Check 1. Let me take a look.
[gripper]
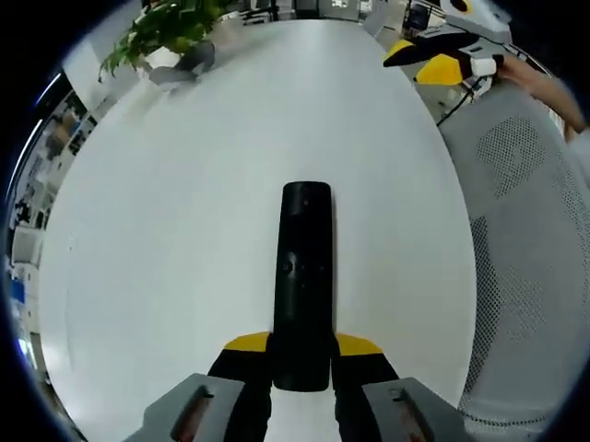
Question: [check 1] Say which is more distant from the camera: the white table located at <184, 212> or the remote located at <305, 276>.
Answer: the white table

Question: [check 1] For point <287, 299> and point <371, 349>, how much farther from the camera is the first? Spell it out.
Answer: thirty-one millimetres

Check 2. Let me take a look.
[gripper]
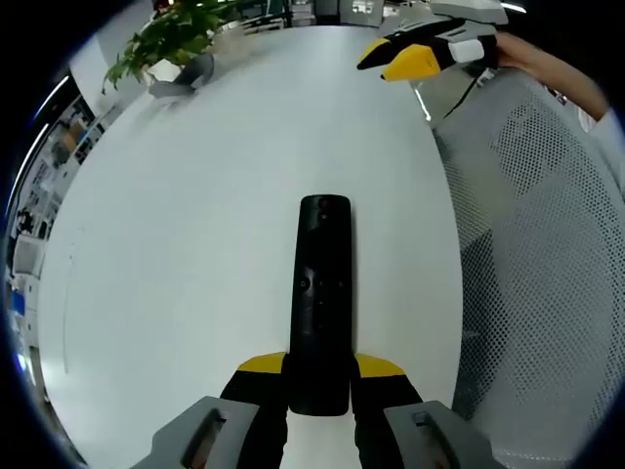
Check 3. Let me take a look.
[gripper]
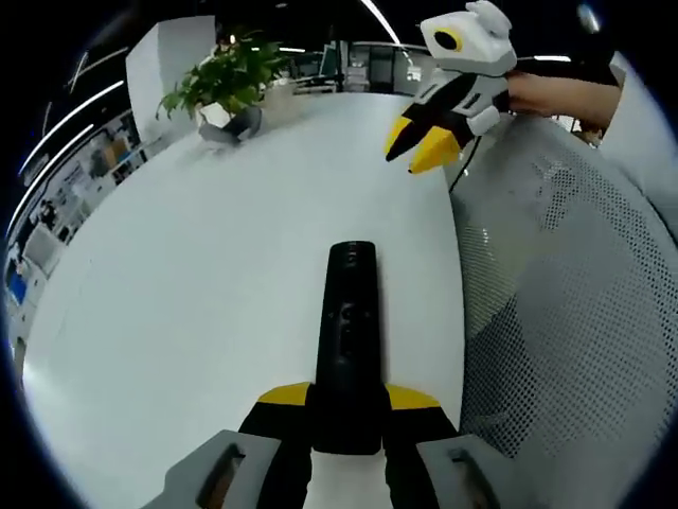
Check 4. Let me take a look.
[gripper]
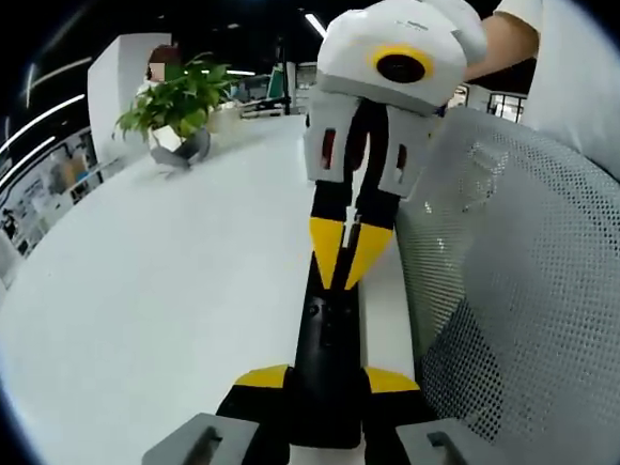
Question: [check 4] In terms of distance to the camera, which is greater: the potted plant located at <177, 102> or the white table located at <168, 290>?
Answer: the potted plant

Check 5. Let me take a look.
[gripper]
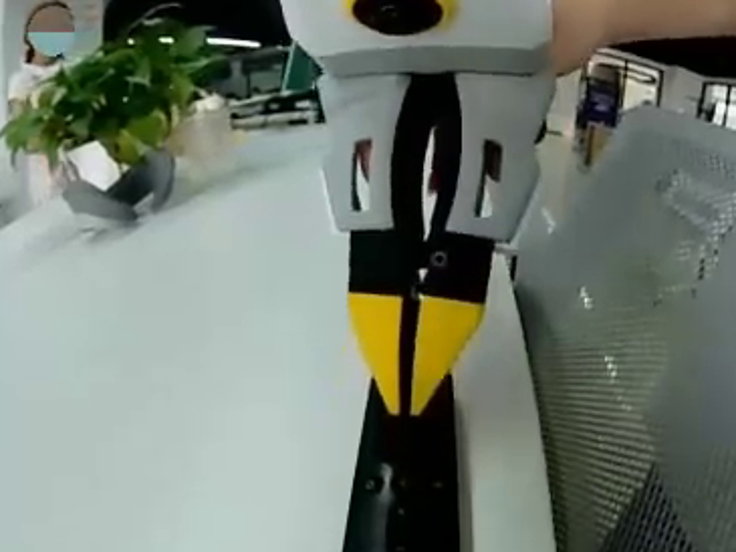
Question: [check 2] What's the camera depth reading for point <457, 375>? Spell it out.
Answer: one hundred fifteen millimetres

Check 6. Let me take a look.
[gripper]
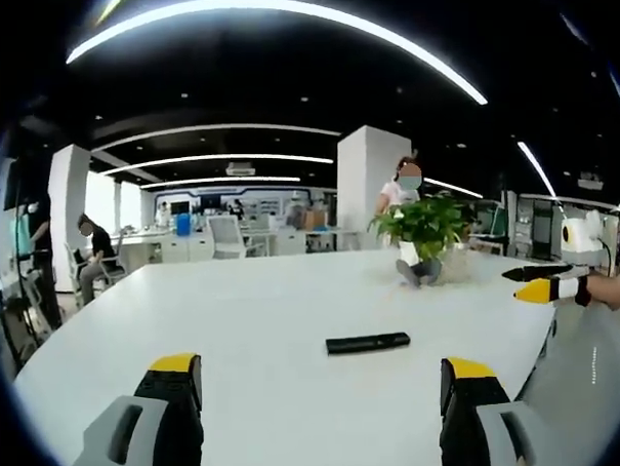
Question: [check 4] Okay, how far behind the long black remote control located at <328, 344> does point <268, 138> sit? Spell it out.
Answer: five hundred sixty-four millimetres

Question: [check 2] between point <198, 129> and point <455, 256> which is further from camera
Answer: point <198, 129>

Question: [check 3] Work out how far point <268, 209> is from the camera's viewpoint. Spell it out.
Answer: two hundred forty-two millimetres

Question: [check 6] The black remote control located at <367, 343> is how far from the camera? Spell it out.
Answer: three hundred twenty-two millimetres

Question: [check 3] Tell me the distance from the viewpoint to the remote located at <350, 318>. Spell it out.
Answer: one hundred twenty-nine millimetres

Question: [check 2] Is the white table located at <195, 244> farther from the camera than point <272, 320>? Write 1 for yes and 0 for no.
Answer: 1

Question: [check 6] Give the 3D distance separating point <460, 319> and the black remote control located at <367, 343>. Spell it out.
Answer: two hundred fifty-five millimetres

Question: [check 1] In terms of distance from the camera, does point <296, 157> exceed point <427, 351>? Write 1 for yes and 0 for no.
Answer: 1

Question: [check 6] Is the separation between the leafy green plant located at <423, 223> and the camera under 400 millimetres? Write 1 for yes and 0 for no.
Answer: 0

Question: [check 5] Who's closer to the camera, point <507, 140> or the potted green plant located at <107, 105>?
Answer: point <507, 140>

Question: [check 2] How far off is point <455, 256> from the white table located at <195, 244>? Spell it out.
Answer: two hundred twenty-four millimetres

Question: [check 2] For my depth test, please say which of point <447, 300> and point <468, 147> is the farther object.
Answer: point <468, 147>

